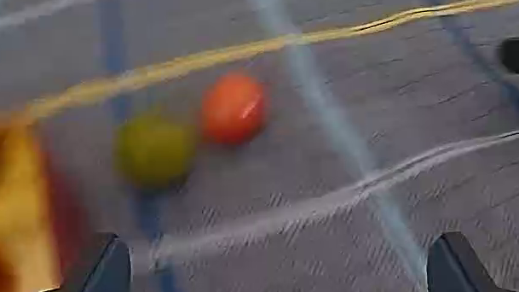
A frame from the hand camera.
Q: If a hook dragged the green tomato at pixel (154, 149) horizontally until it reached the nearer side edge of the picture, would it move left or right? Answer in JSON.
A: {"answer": "left"}
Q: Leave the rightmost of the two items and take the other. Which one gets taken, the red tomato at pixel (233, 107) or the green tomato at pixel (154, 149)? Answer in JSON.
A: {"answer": "the green tomato"}
